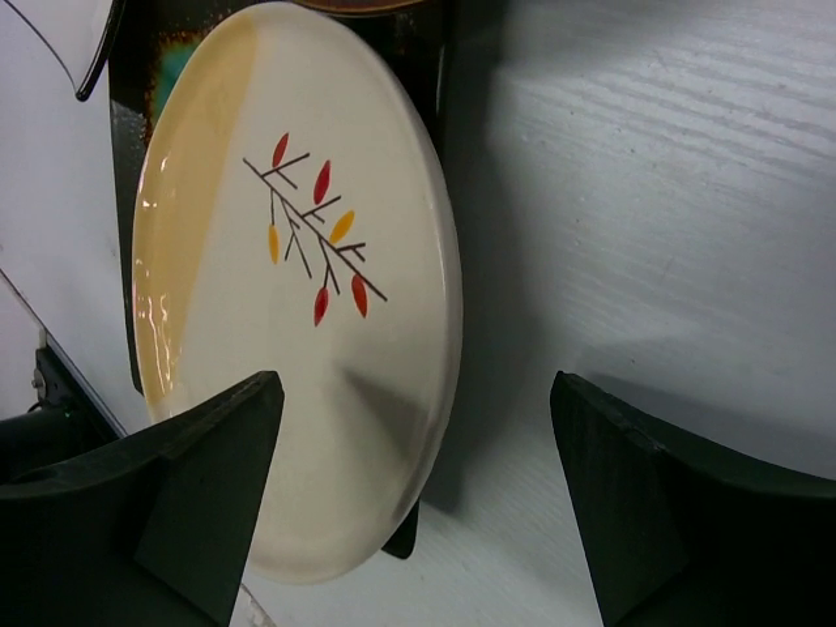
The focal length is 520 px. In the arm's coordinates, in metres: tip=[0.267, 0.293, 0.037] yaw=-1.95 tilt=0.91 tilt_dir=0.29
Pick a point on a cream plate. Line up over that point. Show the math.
Cream plate: pixel (288, 288)
Spot straight below the gripper: (475, 358)
Error right in the picture ≈ -0.063 m
Error up in the picture ≈ 0.022 m
Picture right, in the arm's axes = (cos(yaw), sin(yaw)) = (cos(-1.95), sin(-1.95)) = (-0.370, -0.929)
Picture up, in the arm's axes = (-sin(yaw), cos(yaw)) = (0.929, -0.370)
Move = error right · picture right + error up · picture up = -0.063 · (-0.370, -0.929) + 0.022 · (0.929, -0.370) = (0.044, 0.050) m
Target = tip + move = (0.267, 0.293) + (0.044, 0.050) = (0.311, 0.343) m
Distance to move = √(0.044² + 0.050²) = 0.067 m
Lined up before moving (within 0.02 m)? 0.067 ≥ 0.02, so no
